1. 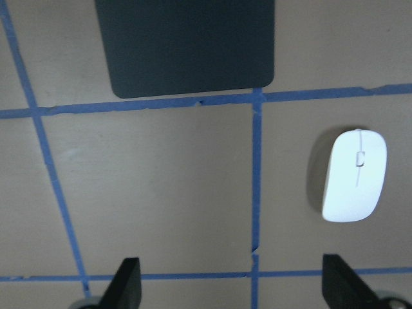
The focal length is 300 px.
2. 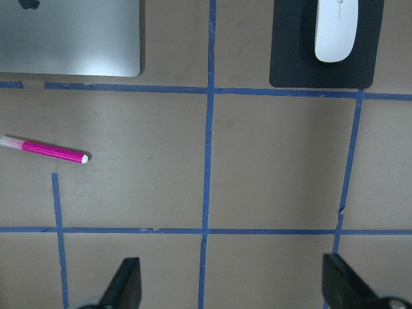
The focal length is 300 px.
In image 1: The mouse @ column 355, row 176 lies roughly 21.3 cm from the fingertips.
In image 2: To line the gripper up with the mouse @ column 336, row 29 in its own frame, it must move 21.2 cm up.
